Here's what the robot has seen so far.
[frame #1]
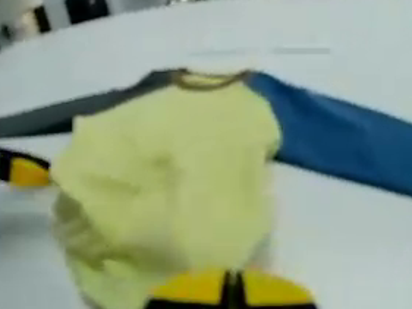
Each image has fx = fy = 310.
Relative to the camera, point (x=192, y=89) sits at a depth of 47.1 cm.
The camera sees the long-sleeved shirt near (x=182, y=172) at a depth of 28.1 cm.
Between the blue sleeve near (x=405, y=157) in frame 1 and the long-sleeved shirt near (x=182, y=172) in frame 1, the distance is 22.4 cm.
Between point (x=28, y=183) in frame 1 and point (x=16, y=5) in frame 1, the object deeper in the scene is point (x=16, y=5) in frame 1.
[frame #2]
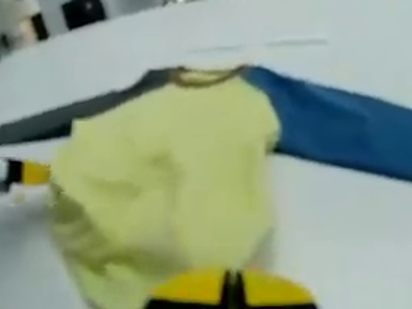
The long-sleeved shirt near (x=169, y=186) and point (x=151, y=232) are 6.2 cm apart.
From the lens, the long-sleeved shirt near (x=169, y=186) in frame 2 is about 27.2 cm away.
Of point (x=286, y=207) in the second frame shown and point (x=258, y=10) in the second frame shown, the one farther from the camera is point (x=258, y=10) in the second frame shown.
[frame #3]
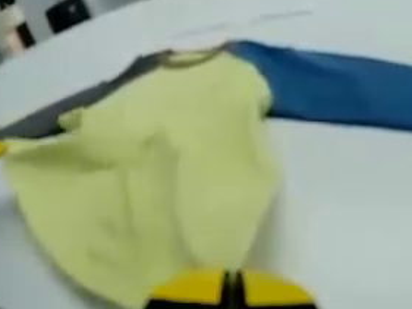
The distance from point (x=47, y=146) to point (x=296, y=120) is 26.6 cm.
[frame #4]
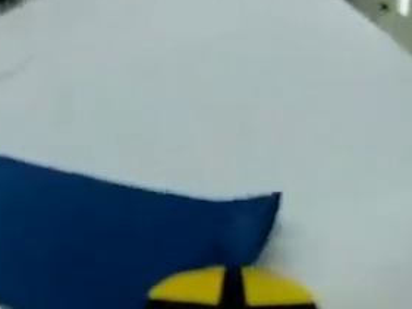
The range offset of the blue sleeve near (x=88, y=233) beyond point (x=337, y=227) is 3.1 cm.
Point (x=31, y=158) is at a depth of 25.0 cm.
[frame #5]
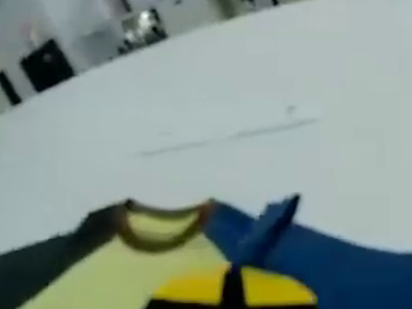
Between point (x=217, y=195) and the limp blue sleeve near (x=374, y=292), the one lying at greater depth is point (x=217, y=195).
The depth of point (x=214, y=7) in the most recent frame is 227.4 cm.
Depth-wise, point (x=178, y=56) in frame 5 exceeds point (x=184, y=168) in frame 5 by 41.0 cm.
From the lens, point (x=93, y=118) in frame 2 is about 46.7 cm away.
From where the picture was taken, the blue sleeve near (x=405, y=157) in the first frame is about 26.6 cm away.
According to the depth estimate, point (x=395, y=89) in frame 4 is 21.2 cm from the camera.
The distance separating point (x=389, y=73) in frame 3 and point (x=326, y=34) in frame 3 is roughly 15.3 cm.
